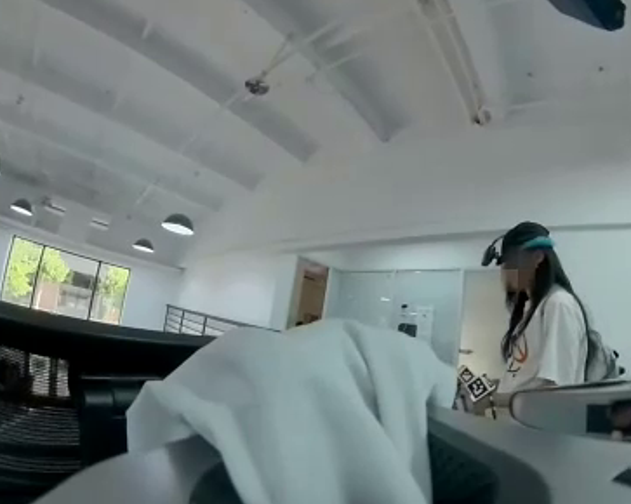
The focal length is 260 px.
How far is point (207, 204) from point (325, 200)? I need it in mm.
~3479 mm.
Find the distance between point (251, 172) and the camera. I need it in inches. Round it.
~196 in.
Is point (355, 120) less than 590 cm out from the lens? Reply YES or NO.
YES.
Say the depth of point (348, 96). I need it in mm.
~2715 mm.
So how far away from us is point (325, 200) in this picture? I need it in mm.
~3735 mm.
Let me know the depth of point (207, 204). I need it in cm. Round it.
~598 cm.
